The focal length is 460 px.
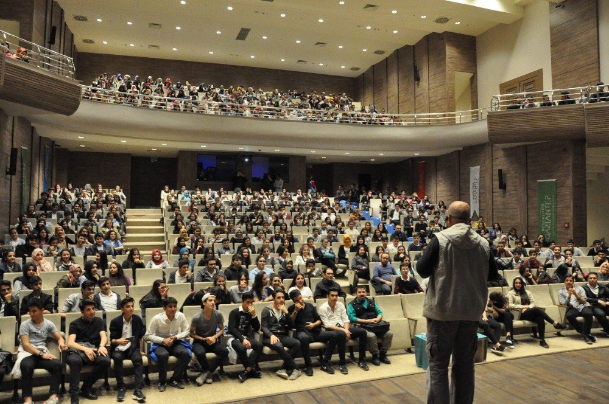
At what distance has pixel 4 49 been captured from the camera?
26.9 feet

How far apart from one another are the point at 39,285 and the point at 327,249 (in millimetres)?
5036

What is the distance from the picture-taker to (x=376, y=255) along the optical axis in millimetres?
8141

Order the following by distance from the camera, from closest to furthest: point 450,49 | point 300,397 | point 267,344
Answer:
point 300,397, point 267,344, point 450,49

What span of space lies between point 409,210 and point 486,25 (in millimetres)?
6863

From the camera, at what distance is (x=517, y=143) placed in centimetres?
1288

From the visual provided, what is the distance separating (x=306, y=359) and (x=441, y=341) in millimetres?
2624

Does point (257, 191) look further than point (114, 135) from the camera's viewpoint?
Yes

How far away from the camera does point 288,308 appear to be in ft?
16.9

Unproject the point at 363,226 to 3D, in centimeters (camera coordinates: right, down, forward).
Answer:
(151, 62, 1188)

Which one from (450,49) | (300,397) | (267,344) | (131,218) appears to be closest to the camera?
(300,397)

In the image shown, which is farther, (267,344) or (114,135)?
(114,135)

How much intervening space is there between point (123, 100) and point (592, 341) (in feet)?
40.6

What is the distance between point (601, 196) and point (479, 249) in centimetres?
1178

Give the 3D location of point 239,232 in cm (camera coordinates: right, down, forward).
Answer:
(-130, 60, 927)

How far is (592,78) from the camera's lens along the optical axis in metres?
11.6

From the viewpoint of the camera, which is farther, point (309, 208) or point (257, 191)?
point (257, 191)

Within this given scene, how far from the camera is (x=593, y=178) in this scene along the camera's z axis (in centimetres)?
1195

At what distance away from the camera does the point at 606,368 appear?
15.2ft

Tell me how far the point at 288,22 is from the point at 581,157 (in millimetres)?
9710

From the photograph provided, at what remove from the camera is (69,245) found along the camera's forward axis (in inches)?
321

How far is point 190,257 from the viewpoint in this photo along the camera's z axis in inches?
303

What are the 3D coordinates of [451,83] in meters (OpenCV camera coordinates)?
(4.88, -3.93, 15.39)
